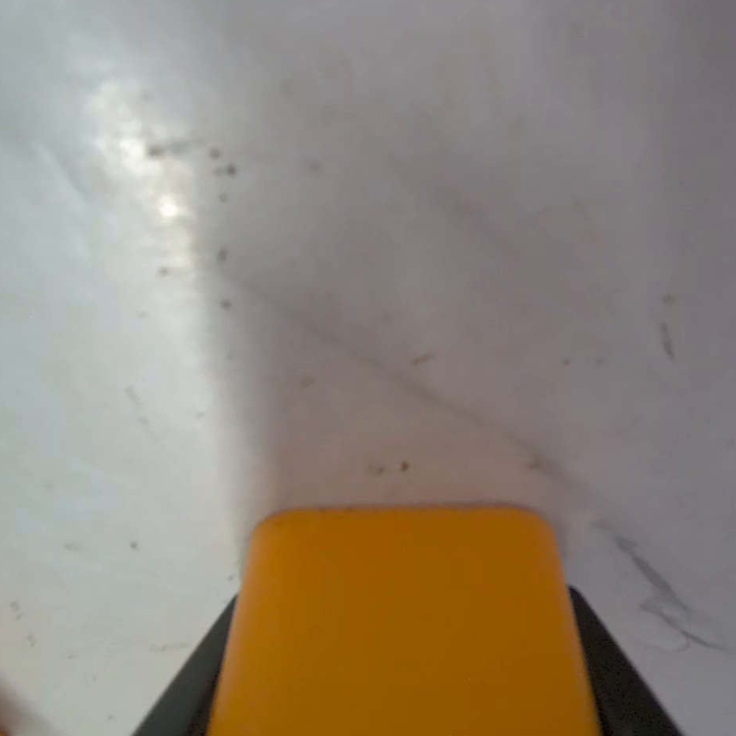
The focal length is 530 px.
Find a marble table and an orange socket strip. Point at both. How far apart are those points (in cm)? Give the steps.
Marble table: pixel (726, 263), depth ~ 5.6 cm
Orange socket strip: pixel (400, 622), depth ~ 7.0 cm
Difference across the image ~ 5.5 cm
Depth difference = 7.0 - 5.6 = 1.4 cm
Straight-line distance = sqrt(difference across the image**2 + depth difference**2) = sqrt(5.5**2 + 1.4**2) = 5.7 cm
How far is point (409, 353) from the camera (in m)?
0.06
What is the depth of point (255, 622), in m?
0.07
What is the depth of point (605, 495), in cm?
8.0
